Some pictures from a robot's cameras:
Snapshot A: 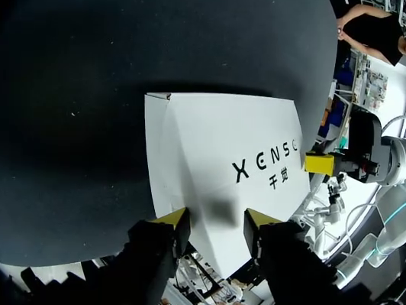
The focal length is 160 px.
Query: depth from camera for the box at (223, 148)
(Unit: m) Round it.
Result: 0.11 m.
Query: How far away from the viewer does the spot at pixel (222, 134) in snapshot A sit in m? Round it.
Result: 0.11 m.
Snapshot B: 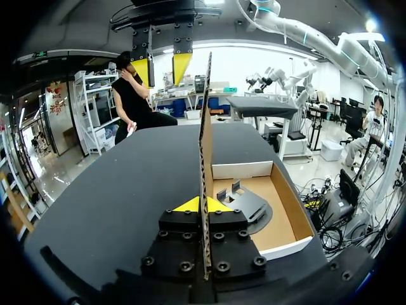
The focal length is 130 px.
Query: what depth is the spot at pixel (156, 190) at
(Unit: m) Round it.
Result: 0.28 m.
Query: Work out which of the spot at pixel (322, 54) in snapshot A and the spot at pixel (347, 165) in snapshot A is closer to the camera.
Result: The spot at pixel (347, 165) in snapshot A.
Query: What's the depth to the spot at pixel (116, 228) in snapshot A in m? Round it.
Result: 0.16 m.
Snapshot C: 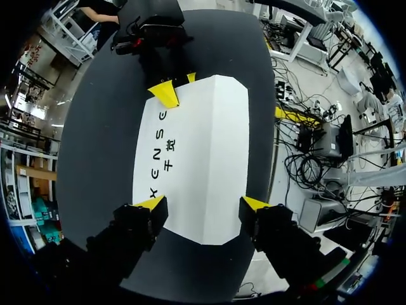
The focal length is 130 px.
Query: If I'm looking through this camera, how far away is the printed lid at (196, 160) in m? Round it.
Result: 0.13 m.
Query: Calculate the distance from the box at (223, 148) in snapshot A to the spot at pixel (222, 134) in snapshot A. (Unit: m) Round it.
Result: 0.01 m.
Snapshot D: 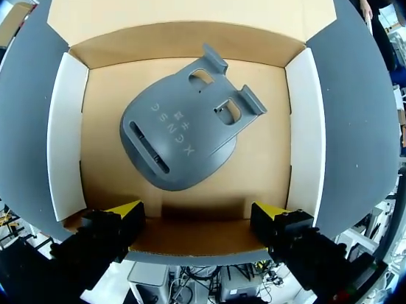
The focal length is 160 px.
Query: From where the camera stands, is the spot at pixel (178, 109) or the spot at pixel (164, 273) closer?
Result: The spot at pixel (178, 109).
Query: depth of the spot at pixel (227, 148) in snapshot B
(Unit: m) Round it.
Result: 0.42 m.
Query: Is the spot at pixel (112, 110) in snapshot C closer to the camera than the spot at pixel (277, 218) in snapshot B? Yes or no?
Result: No.
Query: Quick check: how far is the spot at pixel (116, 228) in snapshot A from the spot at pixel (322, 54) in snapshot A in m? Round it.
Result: 0.61 m.
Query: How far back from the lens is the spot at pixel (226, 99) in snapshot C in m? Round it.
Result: 0.13 m.
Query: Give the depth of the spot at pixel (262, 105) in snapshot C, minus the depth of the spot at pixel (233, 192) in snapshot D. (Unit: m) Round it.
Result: 0.11 m.
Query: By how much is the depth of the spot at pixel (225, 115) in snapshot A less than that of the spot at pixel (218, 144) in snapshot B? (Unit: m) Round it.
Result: 0.35 m.
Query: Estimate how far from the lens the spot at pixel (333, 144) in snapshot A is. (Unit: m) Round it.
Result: 1.36 m.
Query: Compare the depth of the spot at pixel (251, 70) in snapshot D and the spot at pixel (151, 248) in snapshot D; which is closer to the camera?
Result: The spot at pixel (151, 248) in snapshot D.
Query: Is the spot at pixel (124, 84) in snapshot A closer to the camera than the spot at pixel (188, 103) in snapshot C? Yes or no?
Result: Yes.
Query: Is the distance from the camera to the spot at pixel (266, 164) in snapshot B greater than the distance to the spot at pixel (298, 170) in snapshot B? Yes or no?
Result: No.
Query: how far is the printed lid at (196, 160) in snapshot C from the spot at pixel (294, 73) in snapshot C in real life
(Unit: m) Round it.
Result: 1.56 m.
